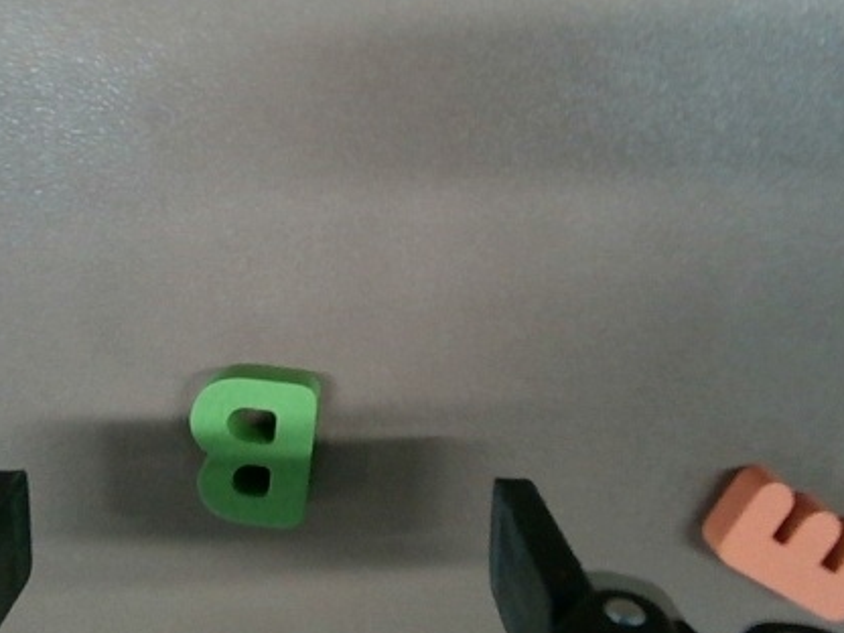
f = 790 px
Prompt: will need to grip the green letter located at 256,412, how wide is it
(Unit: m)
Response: The green letter located at 256,412: about 0.024m.

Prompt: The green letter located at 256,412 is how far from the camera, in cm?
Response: 16.5cm.

